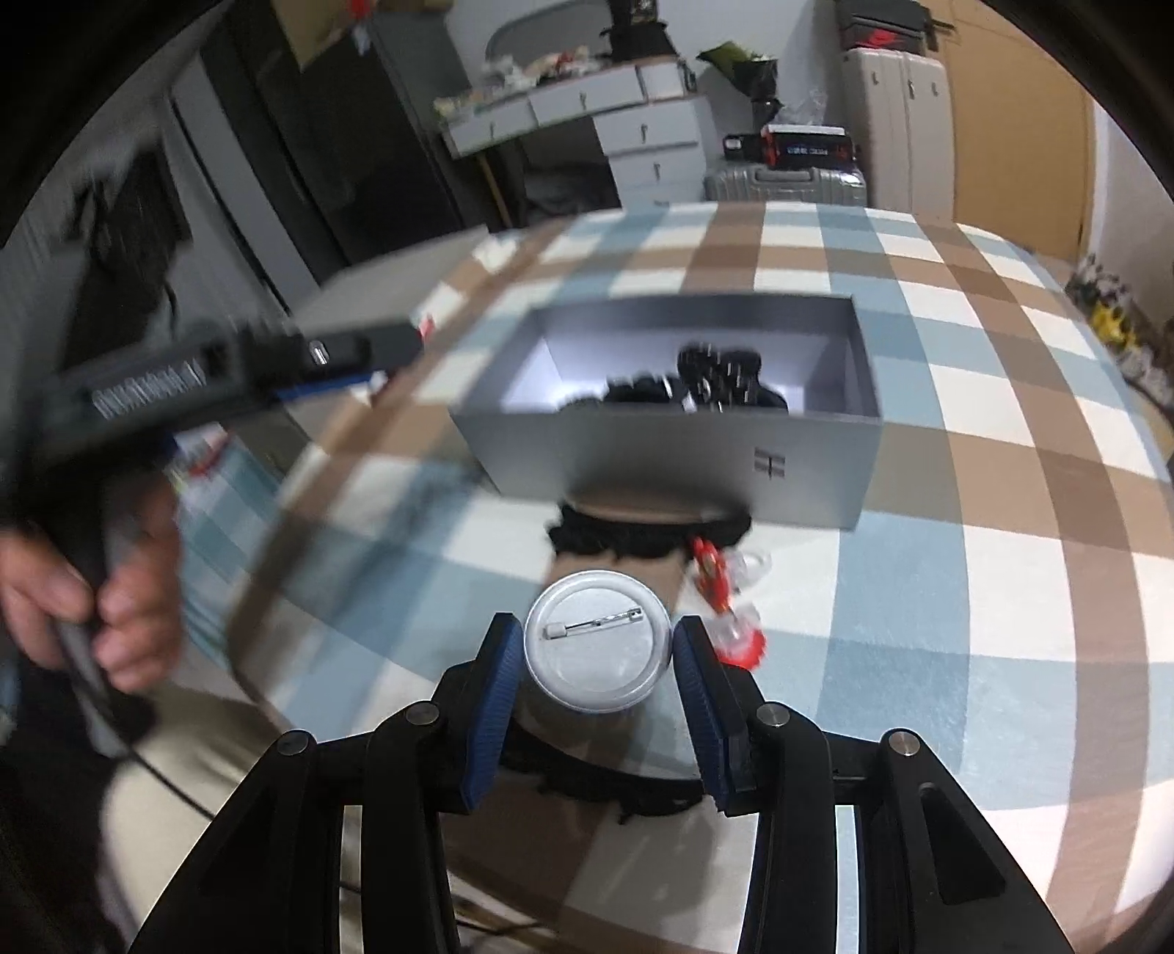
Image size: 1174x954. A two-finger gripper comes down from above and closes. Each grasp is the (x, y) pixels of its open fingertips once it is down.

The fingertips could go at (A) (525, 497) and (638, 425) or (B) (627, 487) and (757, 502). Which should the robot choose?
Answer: A

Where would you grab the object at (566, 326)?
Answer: [[647, 396], [767, 401]]

